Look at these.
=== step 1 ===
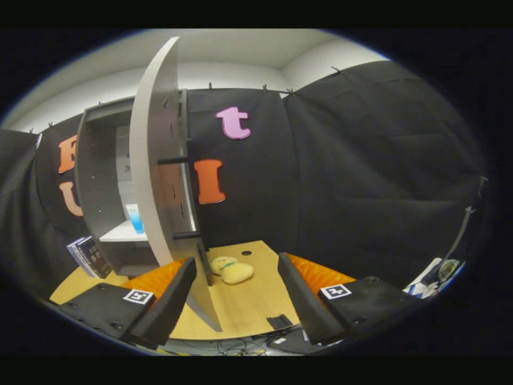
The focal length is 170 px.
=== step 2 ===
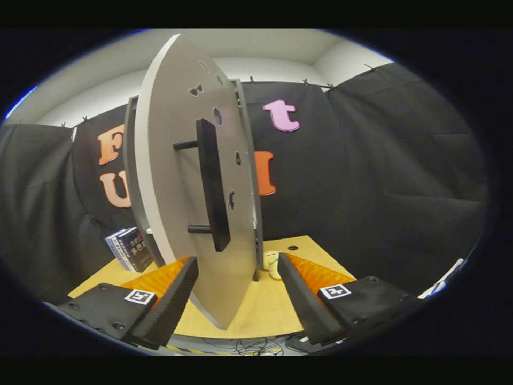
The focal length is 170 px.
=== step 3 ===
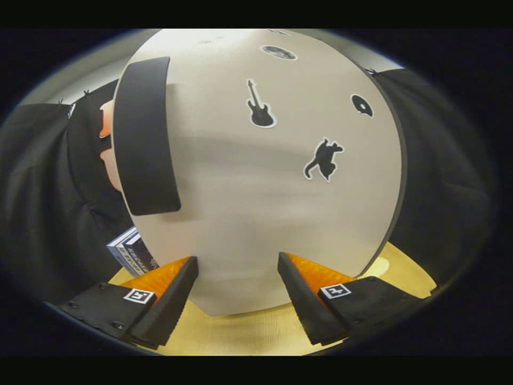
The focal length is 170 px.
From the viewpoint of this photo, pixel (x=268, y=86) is 10.1 centimeters away.
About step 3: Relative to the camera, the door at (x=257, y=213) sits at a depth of 13.6 centimeters.
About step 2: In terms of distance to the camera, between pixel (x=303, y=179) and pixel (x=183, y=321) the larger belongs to pixel (x=303, y=179).
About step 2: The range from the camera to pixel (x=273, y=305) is 47.0 centimeters.
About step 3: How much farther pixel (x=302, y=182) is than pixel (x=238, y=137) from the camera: 2.4 centimeters.
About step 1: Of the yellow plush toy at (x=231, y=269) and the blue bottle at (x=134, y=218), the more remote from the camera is the yellow plush toy.
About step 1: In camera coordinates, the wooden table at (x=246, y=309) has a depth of 46.6 centimeters.
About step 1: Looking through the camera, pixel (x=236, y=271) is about 62.8 centimeters away.
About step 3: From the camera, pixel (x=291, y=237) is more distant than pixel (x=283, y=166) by 2.9 centimeters.
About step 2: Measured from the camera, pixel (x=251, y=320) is 40.1 centimeters away.
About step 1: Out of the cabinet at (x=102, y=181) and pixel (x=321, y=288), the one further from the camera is the cabinet at (x=102, y=181).
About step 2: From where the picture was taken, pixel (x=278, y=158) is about 94.8 centimeters away.
